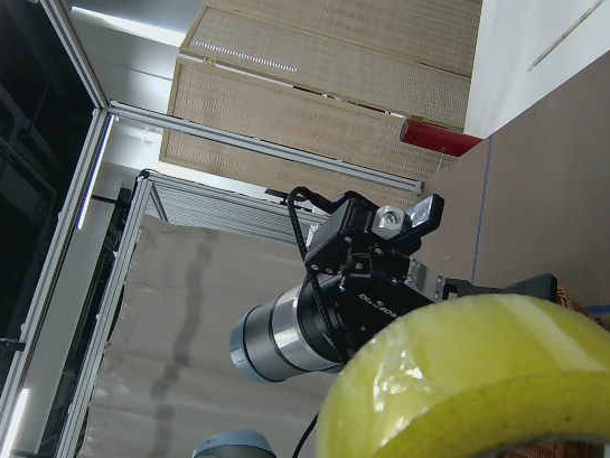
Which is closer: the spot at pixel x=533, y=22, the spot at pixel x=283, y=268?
the spot at pixel x=533, y=22
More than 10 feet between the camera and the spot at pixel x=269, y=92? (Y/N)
N
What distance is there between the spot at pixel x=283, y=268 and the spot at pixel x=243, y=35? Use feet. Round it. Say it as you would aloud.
three feet
